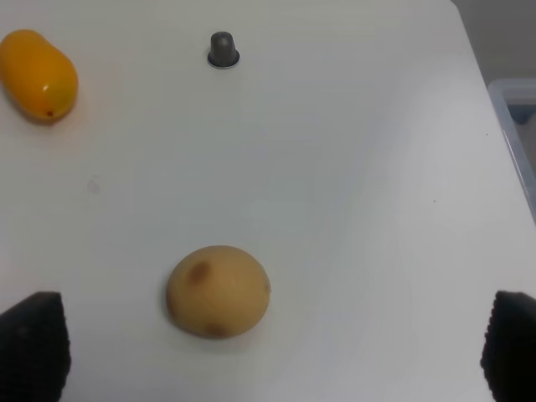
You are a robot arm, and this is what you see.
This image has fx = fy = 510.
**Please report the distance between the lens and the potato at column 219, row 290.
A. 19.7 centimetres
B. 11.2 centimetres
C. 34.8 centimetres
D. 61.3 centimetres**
C

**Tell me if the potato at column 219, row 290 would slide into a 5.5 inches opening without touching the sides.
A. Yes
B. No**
A

